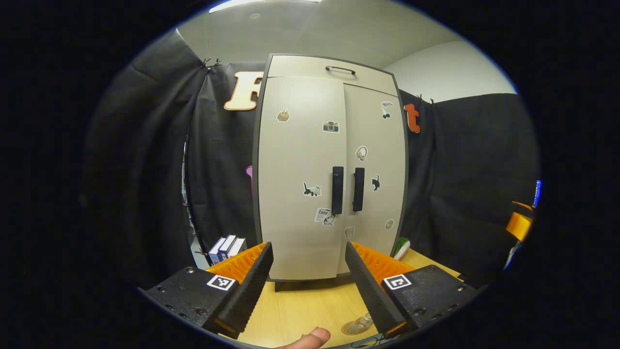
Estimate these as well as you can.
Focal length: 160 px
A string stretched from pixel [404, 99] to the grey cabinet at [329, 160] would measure 104.4 centimetres.
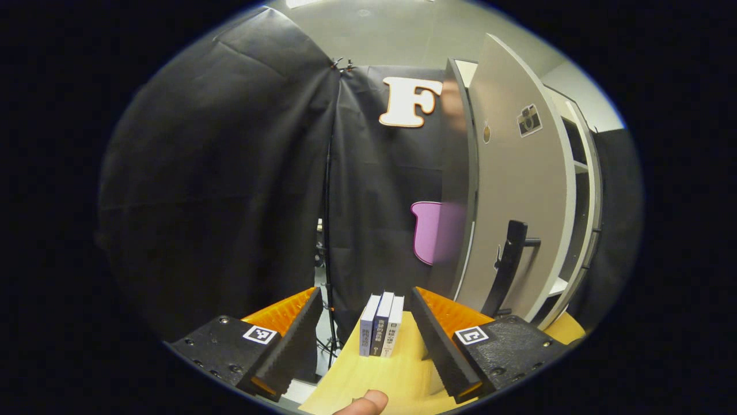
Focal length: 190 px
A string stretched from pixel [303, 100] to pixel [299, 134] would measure 13.3 centimetres.
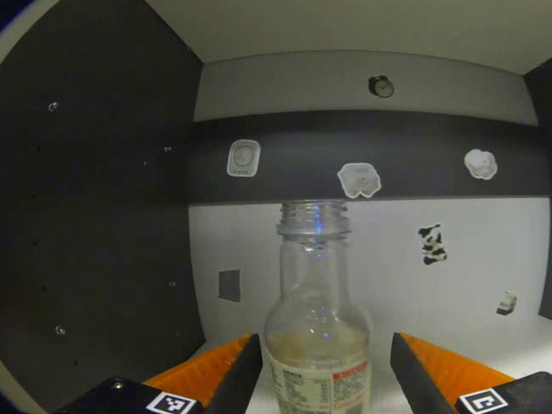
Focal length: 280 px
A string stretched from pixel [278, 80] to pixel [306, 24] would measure 8.7 centimetres.
